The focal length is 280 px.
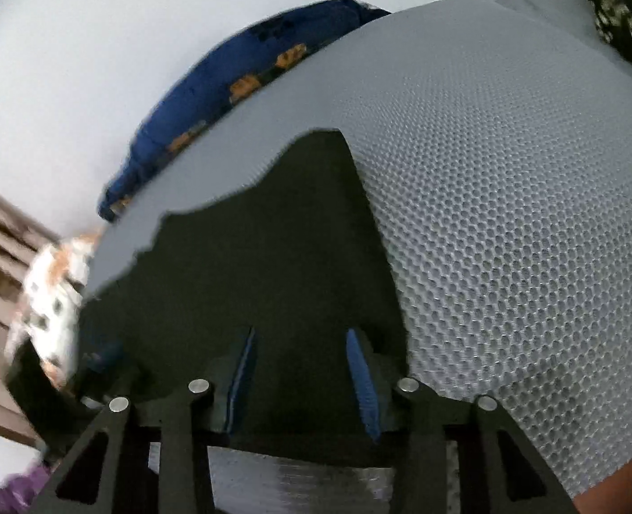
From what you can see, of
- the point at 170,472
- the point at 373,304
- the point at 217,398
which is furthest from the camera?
the point at 373,304

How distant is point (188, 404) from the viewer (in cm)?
6.4

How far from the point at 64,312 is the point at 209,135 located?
70.4 cm

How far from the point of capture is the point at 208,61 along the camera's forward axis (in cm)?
32.3

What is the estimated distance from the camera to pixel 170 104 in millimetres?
364

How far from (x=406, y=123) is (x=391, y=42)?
16.2 centimetres

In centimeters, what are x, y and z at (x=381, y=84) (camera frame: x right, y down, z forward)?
(5.6, -14.2, 19.2)

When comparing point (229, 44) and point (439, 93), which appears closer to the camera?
point (439, 93)

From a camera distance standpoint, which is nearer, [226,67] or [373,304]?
[373,304]

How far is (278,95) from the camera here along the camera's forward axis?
30.0 cm

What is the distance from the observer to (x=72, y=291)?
57.5 centimetres

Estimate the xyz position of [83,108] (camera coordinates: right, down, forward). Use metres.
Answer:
(-0.549, -0.363, 0.407)

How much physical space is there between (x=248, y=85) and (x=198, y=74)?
86 mm

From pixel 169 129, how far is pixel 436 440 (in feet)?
1.693

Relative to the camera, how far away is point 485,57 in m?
0.142

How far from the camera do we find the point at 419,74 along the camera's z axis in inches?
6.78

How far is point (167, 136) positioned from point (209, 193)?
255 millimetres

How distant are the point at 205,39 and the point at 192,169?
0.916 feet

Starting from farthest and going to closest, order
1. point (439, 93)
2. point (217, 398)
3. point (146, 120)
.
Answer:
point (146, 120), point (439, 93), point (217, 398)

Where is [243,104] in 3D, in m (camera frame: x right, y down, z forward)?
(-0.106, -0.232, 0.362)

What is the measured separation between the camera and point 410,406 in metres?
0.067

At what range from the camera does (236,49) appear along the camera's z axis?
0.307m

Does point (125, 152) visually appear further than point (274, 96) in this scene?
Yes
